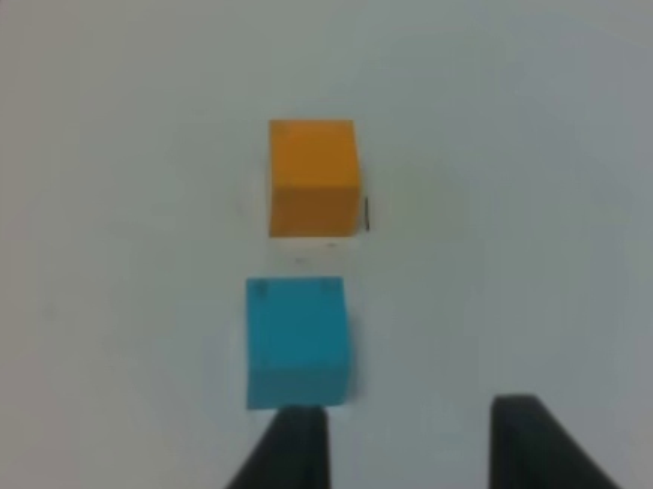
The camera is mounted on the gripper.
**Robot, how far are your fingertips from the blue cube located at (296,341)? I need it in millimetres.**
245 millimetres

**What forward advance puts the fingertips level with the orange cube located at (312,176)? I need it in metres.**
0.287 metres

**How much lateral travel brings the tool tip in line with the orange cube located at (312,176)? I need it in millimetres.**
20 millimetres to the left

